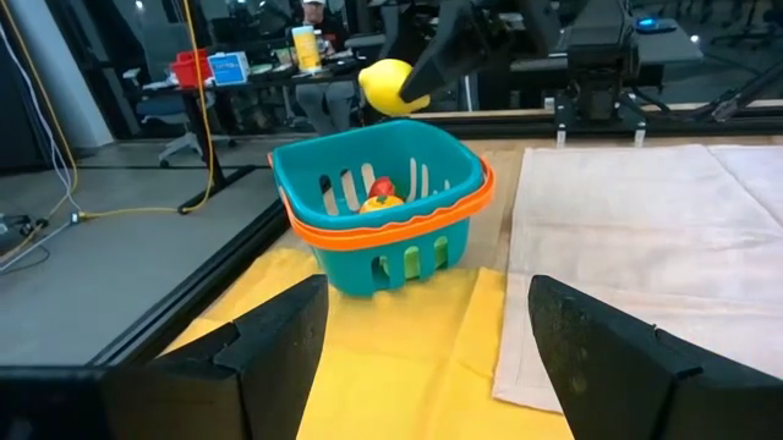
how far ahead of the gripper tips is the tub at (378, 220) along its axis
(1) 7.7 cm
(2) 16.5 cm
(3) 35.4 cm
2

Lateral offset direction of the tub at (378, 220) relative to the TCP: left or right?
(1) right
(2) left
2

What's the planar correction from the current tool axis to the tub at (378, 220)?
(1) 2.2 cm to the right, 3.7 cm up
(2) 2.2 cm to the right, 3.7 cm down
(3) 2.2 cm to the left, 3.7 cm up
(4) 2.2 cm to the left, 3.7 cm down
4

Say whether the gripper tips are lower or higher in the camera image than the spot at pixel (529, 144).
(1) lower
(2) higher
1

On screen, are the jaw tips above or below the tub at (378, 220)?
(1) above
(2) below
2

